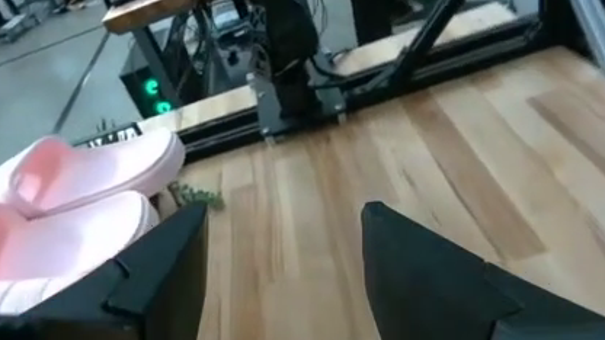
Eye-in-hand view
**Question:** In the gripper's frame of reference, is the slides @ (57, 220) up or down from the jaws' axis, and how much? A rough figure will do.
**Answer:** You'd move 14 cm down.

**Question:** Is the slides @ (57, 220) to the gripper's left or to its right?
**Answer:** Left, judging by the image.

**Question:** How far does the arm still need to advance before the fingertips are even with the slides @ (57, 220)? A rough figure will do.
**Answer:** Still 25 cm.

